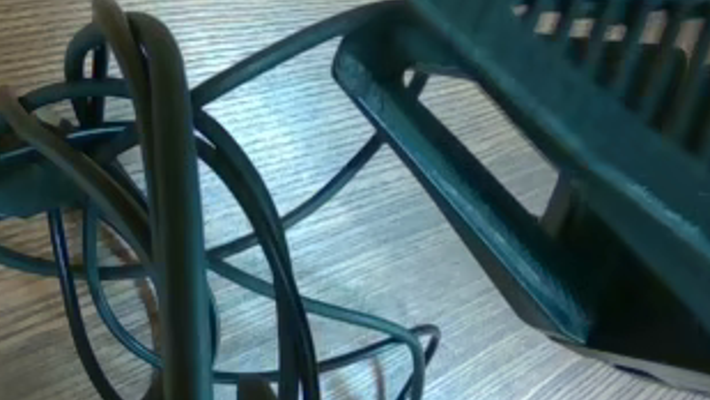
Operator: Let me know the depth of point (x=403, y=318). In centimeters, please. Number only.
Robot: 32
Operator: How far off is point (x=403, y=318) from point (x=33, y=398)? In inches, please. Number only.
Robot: 6
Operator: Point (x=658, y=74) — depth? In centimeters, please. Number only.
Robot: 12
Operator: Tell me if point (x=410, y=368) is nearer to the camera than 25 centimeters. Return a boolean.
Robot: False
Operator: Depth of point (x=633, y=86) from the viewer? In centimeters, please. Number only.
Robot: 12
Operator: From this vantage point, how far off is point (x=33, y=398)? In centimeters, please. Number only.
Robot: 19
